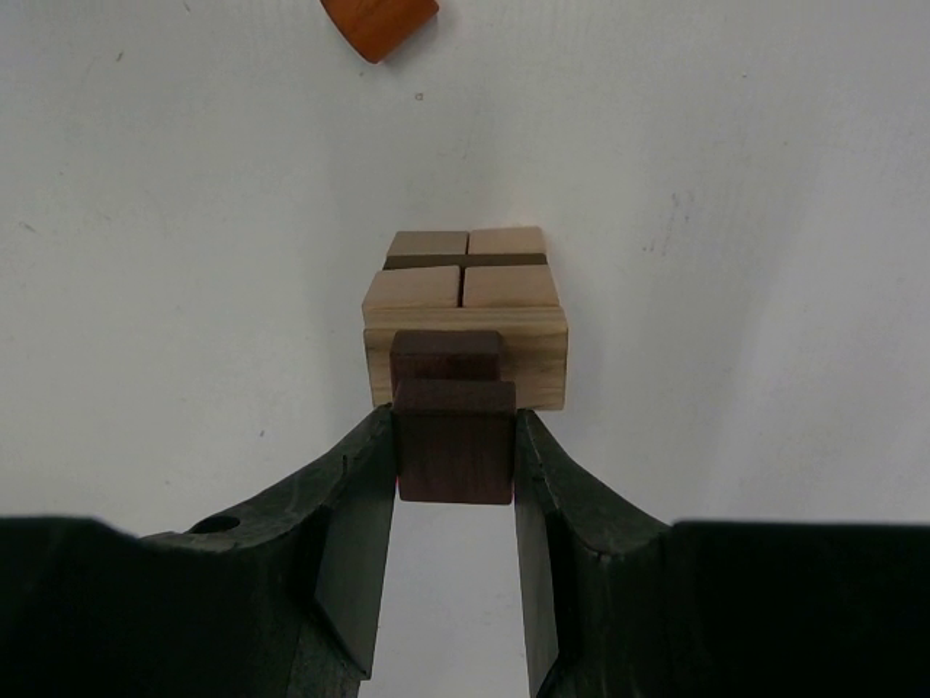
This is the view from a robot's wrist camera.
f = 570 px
if the hand moves 12 mm straight ahead, does it still fall short of the wider tan block at (x=541, y=362)
Answer:
Yes
what's the side-to-side gap from the fingers to the wider tan block at (x=541, y=362)
Answer:
Right: 24 mm
Range to the dark brown block at (x=455, y=444)?
Answer:
139 mm
